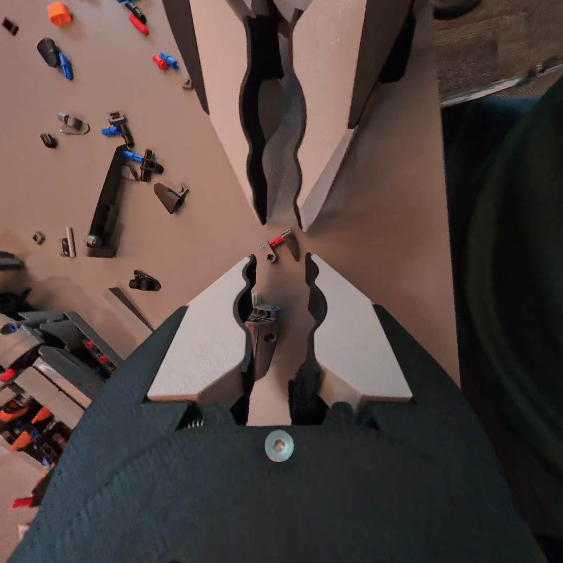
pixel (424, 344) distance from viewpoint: 0.161m
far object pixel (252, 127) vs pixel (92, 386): pixel (92, 386)
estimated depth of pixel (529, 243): 0.133m
